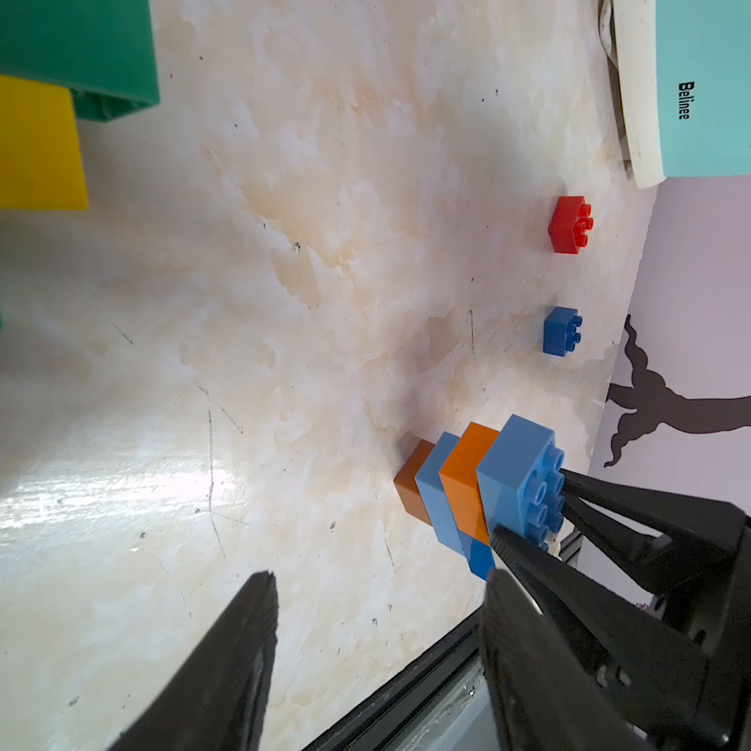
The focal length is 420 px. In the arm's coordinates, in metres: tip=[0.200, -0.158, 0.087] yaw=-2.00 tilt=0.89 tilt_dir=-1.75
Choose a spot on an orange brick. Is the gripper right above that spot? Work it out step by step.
Orange brick: pixel (460, 480)
Where the gripper would land: (206, 481)
Offset right in the picture: about 0.087 m
Offset up in the picture: about -0.022 m
Picture right, in the arm's axes = (cos(yaw), sin(yaw)) = (cos(-2.00), sin(-2.00)) = (-0.416, -0.909)
Picture up, in the arm's axes = (-sin(yaw), cos(yaw)) = (0.909, -0.416)
Move = offset right * picture right + offset up * picture up = 0.087 * (-0.416, -0.909) + (-0.022) * (0.909, -0.416) = (-0.056, -0.070) m
Goal = tip + move = (0.200, -0.158) + (-0.056, -0.070) = (0.144, -0.228) m
Length of the move = sqrt((-0.056)^2 + (-0.070)^2) = 0.090 m
Lined up (within 0.02 m)? 0.090 >= 0.02, so no
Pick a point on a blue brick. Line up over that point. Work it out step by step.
Blue brick: pixel (518, 473)
Where the gripper would land: (206, 481)
Offset right in the picture: about 0.088 m
Offset up in the picture: about -0.009 m
Picture right, in the arm's axes = (cos(yaw), sin(yaw)) = (cos(-2.00), sin(-2.00)) = (-0.416, -0.909)
Picture up, in the arm's axes = (-sin(yaw), cos(yaw)) = (0.909, -0.416)
Move = offset right * picture right + offset up * picture up = 0.088 * (-0.416, -0.909) + (-0.009) * (0.909, -0.416) = (-0.045, -0.076) m
Goal = tip + move = (0.200, -0.158) + (-0.045, -0.076) = (0.155, -0.234) m
Length of the move = sqrt((-0.045)^2 + (-0.076)^2) = 0.088 m
Lined up already (within 0.02 m)? 0.088 >= 0.02, so no
